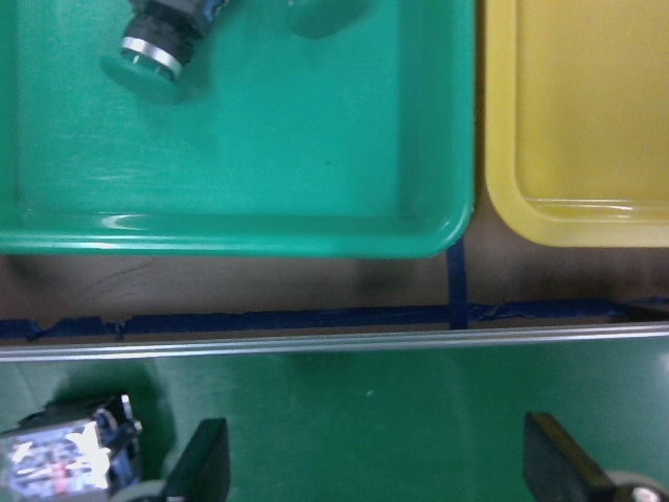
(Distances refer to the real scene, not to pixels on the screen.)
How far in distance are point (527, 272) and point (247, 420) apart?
0.166m

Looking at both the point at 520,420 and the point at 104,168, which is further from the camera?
the point at 104,168

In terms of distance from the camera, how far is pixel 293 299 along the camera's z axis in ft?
0.849

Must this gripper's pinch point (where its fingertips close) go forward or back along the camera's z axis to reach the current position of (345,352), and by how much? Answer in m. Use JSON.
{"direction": "forward", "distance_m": 0.033}

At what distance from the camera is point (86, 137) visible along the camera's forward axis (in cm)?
24.8

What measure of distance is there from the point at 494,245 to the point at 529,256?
0.020m

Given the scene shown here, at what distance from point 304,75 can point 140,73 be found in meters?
0.080

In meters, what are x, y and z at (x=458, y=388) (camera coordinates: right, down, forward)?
(0.049, 0.055, 0.196)

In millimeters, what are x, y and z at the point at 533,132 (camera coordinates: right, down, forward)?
(105, -63, 259)

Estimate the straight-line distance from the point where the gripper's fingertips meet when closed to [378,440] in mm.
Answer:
41

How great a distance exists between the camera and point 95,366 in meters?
0.190

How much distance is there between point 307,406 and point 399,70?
173 mm

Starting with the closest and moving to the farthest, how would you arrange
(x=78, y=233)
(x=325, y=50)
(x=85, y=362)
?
(x=85, y=362) → (x=78, y=233) → (x=325, y=50)

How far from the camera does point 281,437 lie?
195mm

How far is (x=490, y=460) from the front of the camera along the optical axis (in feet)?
0.650

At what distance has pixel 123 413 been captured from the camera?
189 mm

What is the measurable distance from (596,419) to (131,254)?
21.6 cm

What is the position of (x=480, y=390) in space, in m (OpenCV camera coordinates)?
(0.058, 0.056, 0.196)

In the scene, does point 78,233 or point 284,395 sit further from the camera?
point 78,233

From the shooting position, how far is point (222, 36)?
0.819 ft

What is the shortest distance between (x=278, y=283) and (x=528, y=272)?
135 millimetres

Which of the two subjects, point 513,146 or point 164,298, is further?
point 164,298

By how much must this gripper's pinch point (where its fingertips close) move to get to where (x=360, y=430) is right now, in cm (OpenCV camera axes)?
(-0.2, 1.4, 3.5)

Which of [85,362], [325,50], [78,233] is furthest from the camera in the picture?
[325,50]

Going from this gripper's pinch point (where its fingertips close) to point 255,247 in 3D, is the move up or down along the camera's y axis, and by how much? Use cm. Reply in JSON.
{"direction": "up", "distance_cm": 5.9}

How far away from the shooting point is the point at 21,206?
0.246 meters

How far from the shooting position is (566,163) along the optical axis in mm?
261
